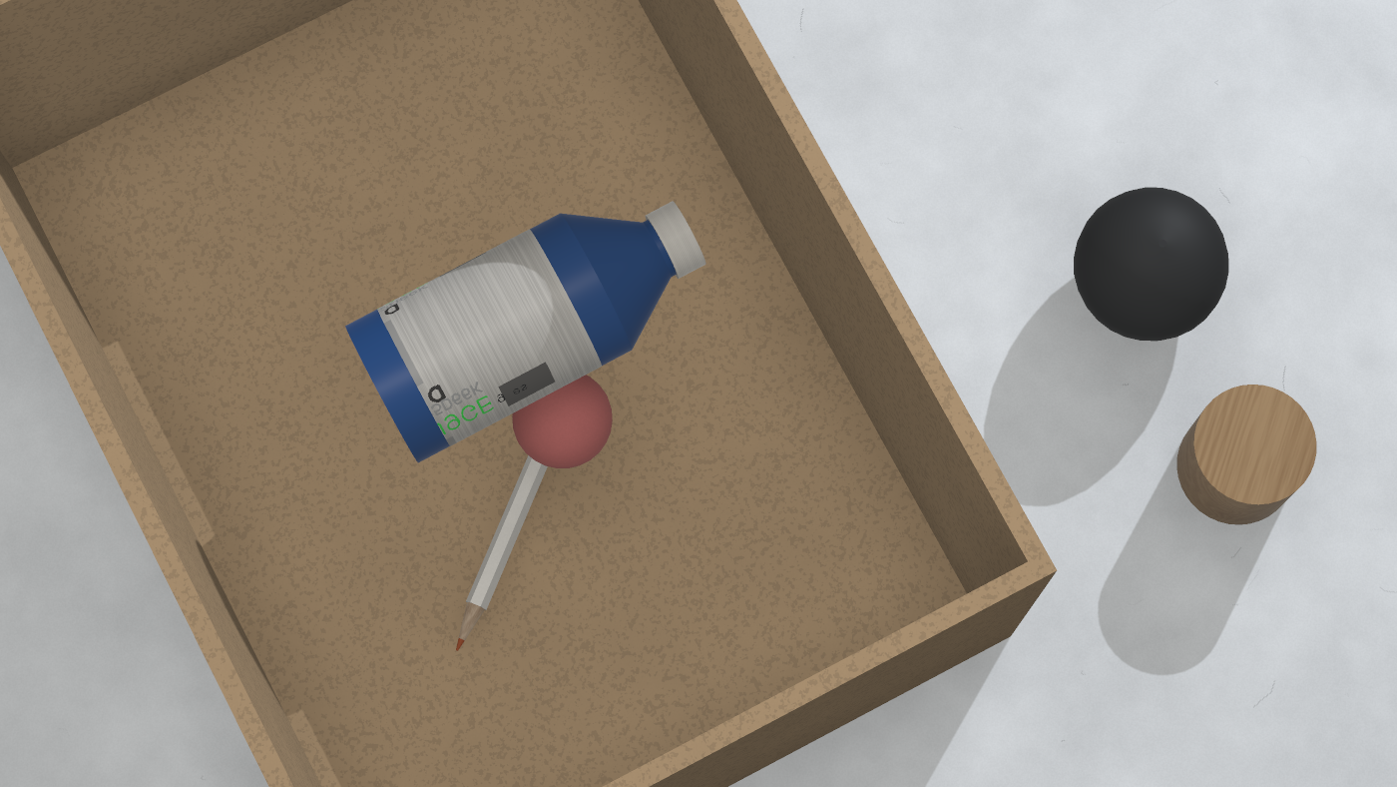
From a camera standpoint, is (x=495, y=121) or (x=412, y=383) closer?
(x=412, y=383)

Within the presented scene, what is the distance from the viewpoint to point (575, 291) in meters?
1.263

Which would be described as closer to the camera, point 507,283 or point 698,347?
point 507,283

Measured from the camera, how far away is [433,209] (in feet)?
4.519

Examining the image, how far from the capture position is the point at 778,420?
1357 millimetres

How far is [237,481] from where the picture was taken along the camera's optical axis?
1.349m

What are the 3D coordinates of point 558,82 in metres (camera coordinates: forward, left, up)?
(1.391, 0.063, 0.140)

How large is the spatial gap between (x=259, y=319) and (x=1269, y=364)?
0.446 metres

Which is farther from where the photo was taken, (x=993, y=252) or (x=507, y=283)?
(x=993, y=252)

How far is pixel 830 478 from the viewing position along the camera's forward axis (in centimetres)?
135.1

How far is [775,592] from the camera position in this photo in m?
1.339

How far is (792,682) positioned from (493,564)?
138mm

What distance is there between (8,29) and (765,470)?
1.219ft

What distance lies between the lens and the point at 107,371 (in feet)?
4.312

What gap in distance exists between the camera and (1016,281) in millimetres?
1374

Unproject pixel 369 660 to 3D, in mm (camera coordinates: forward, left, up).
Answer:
(1332, 142, -115)

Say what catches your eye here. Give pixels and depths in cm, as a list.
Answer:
- bottle (519,322): 126.2 cm
- pencil (501,545): 133.4 cm

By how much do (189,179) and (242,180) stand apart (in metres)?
0.024
